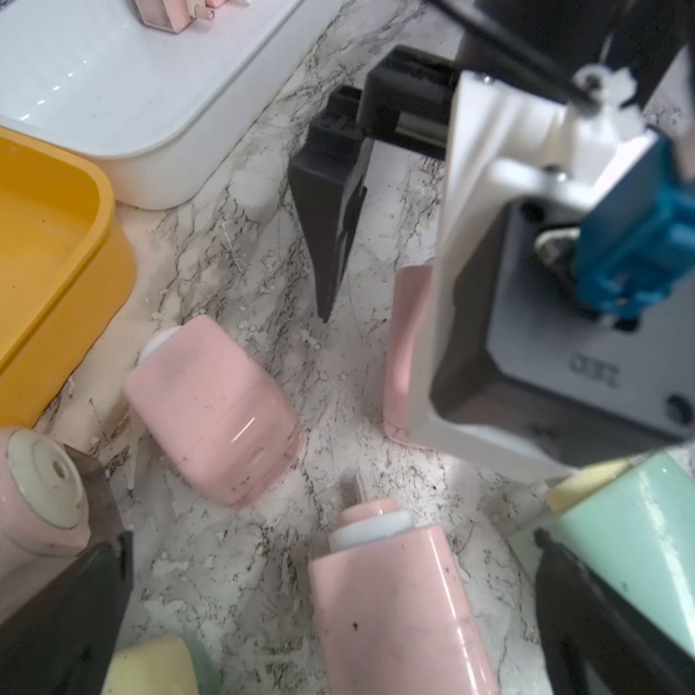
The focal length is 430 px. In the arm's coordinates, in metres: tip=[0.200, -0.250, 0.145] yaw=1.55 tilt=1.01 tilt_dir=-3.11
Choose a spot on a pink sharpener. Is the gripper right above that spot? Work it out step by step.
Pink sharpener: pixel (396, 606)
Where the gripper would land: (333, 571)
Offset right in the picture ≈ 0.020 m
Offset up in the picture ≈ -0.010 m
Picture right, in the arm's axes = (cos(yaw), sin(yaw)) = (cos(1.55), sin(1.55)) = (0.021, 1.000)
Picture up, in the arm's axes = (-sin(yaw), cos(yaw)) = (-1.000, 0.021)
Move = offset right * picture right + offset up * picture up = 0.020 * (0.021, 1.000) + (-0.010) * (-1.000, 0.021) = (0.010, 0.020) m
Target = tip + move = (0.200, -0.250) + (0.010, 0.020) = (0.210, -0.230) m
Length of the move = sqrt(0.010^2 + 0.020^2) = 0.022 m
Lined up (within 0.02 m)? 0.022 >= 0.02, so no
